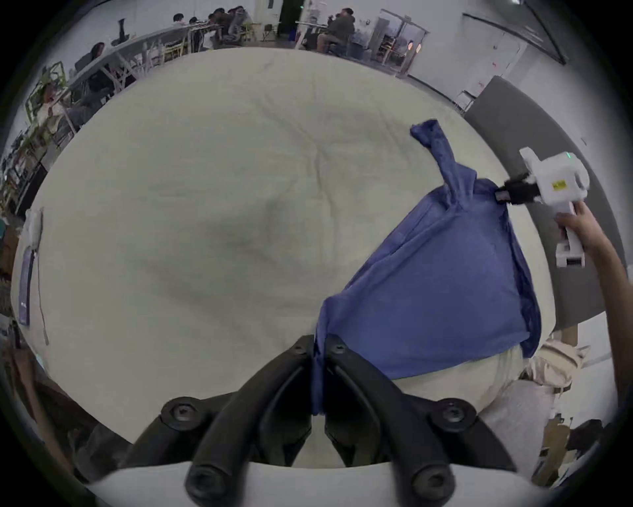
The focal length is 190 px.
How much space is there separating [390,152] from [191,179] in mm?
314

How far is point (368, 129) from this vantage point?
0.303m

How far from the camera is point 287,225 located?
0.190m

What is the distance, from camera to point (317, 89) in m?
0.346

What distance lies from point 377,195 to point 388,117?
0.300m

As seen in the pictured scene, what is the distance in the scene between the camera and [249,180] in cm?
19.9

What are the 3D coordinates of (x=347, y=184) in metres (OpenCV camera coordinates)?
(0.039, -0.090, 0.229)

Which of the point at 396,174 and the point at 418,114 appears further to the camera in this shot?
the point at 418,114

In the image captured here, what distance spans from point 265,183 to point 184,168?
0.116 meters

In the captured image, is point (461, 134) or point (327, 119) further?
point (461, 134)

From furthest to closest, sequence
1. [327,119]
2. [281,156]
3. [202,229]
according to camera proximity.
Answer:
[327,119] > [281,156] > [202,229]

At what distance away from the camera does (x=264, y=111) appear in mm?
261

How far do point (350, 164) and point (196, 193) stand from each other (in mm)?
205

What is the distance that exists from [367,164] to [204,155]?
234mm

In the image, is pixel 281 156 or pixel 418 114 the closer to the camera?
pixel 281 156

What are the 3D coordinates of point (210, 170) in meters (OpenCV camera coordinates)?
(-0.131, -0.103, 0.193)

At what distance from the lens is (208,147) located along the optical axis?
20.6 cm

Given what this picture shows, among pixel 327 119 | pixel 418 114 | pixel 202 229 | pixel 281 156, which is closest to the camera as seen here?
pixel 202 229

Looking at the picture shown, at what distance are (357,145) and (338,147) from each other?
0.130 feet

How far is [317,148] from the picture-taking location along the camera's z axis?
0.800 feet

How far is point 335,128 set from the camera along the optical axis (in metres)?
0.278

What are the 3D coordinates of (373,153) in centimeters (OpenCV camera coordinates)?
(9.3, -16.5, 27.1)

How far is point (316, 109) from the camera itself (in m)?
0.295
